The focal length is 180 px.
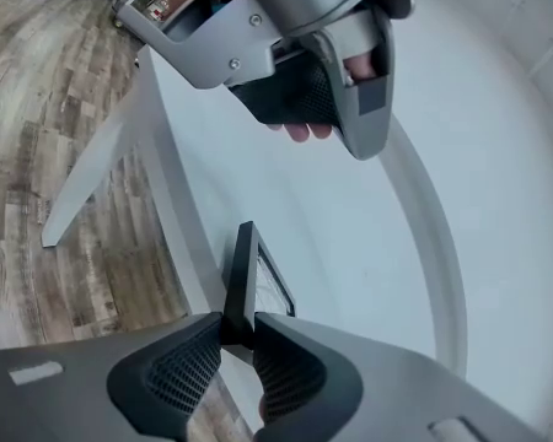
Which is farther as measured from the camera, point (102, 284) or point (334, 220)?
point (334, 220)

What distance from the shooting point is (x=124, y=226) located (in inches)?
30.82

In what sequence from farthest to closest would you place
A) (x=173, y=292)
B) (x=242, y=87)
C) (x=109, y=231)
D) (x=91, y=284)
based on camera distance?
1. (x=173, y=292)
2. (x=109, y=231)
3. (x=91, y=284)
4. (x=242, y=87)

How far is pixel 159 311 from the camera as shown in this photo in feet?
2.672

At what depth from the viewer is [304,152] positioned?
1.120 meters

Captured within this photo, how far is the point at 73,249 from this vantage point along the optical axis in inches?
20.53

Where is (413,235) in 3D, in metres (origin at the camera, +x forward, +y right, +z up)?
(0.942, 0.765, -0.071)

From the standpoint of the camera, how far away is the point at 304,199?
3.613 feet

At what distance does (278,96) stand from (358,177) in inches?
41.30

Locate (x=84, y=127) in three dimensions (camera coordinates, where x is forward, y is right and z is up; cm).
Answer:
(70.6, -116.0, 61.8)

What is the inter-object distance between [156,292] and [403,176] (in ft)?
5.027

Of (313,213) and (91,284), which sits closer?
(91,284)

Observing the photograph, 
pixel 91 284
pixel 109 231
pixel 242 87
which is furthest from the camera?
pixel 109 231

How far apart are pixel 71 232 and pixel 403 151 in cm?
175.4

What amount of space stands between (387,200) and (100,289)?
1.540m

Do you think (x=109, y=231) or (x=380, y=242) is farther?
(x=380, y=242)

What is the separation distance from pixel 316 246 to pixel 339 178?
0.411m

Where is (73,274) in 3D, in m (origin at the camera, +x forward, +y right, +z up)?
(0.494, -0.873, -0.232)

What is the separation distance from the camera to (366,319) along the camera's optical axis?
0.962 metres

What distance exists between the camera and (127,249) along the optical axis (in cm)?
76.5

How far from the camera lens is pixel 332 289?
1.025 meters

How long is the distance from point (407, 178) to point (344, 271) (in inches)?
25.11

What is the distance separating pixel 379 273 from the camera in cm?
97.2
